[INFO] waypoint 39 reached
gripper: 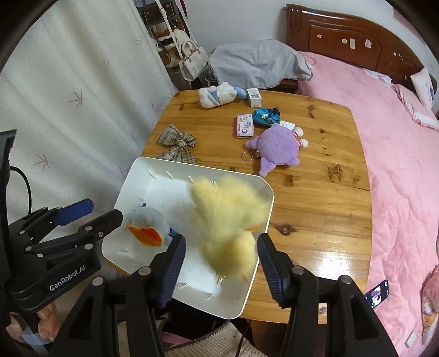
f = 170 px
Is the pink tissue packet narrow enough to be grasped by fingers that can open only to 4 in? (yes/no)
yes
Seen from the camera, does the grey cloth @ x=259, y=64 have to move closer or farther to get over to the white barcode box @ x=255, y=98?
closer
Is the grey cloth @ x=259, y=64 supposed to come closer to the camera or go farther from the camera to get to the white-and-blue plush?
closer
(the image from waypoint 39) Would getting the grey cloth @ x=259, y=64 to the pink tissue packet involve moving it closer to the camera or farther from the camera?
closer
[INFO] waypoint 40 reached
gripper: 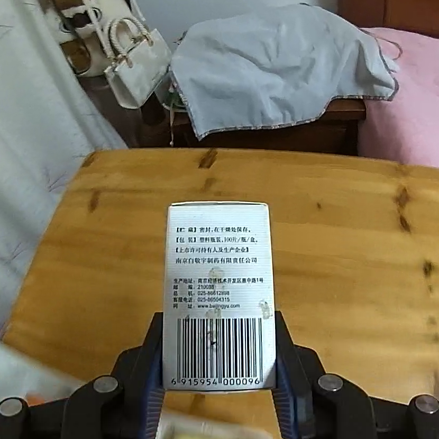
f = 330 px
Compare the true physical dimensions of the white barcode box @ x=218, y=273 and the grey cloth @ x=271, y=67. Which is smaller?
white barcode box
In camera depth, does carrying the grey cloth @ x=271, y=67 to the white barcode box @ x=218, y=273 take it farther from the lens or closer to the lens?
closer
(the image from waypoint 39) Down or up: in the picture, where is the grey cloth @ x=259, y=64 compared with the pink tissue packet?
up
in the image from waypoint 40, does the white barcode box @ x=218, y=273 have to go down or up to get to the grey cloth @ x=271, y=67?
up
